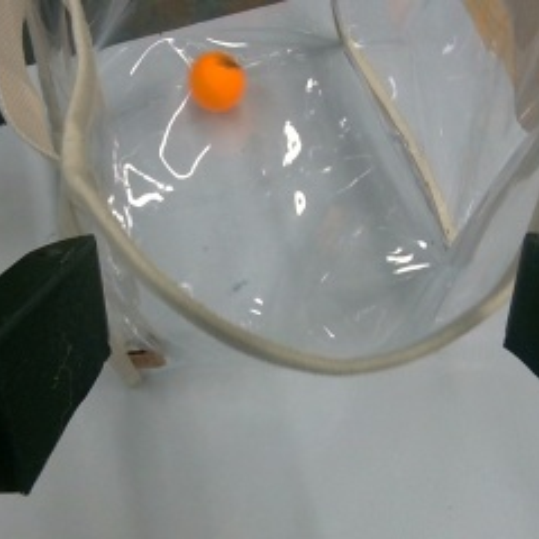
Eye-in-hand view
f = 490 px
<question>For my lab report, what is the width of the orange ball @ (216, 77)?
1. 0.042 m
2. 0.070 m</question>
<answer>1.</answer>
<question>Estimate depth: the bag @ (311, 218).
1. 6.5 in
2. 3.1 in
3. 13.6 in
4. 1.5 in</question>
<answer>3.</answer>
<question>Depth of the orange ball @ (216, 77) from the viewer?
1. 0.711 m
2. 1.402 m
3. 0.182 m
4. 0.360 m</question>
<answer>4.</answer>
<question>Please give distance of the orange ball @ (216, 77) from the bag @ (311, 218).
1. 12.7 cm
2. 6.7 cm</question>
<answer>1.</answer>
